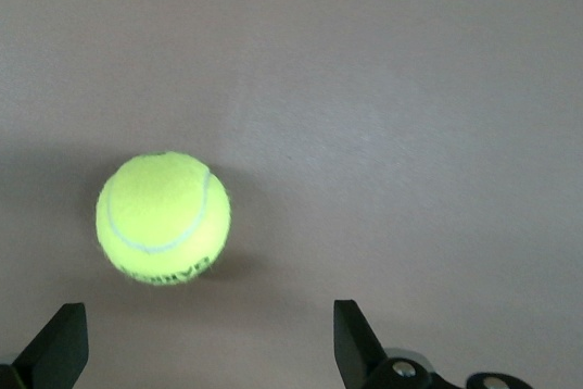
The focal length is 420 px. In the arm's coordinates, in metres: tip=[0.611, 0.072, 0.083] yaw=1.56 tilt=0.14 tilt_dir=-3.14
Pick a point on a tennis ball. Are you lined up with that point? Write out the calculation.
Tennis ball: pixel (163, 217)
Spot straight below the gripper: (219, 261)
Gap right in the picture ≈ -0.021 m
Gap up in the picture ≈ 0.033 m
Picture right, in the arm's axes = (cos(yaw), sin(yaw)) = (cos(1.56), sin(1.56)) = (0.011, 1.000)
Picture up, in the arm's axes = (-sin(yaw), cos(yaw)) = (-1.000, 0.011)
Move = gap right × picture right + gap up × picture up = -0.021 × (0.011, 1.000) + 0.033 × (-1.000, 0.011) = (-0.033, -0.021) m
Goal = tip + move = (0.611, 0.072) + (-0.033, -0.021) = (0.578, 0.051) m
Length of the move = √((-0.033)² + (-0.021)²) = 0.039 m
Lined up (within 0.02 m)? 0.039 ≥ 0.02, so no
